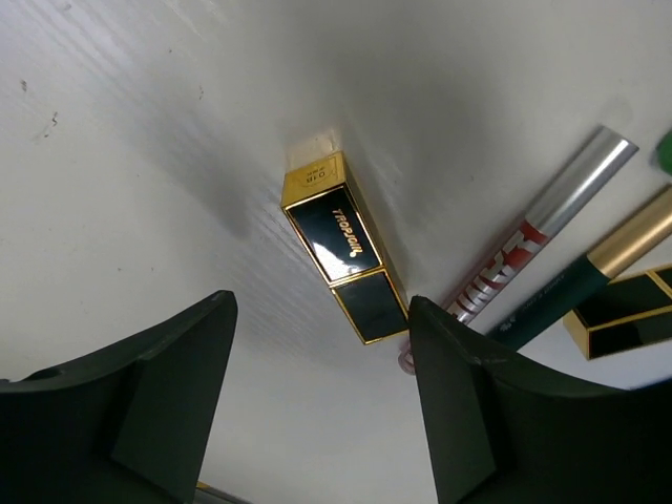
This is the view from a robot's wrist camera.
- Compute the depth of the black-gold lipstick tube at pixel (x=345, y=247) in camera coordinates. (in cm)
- 13.9 cm.
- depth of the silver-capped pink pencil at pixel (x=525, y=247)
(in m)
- 0.153 m.
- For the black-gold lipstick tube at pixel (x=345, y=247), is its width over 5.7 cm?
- No.
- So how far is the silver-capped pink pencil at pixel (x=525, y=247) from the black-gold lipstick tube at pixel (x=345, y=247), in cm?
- 6.9 cm.
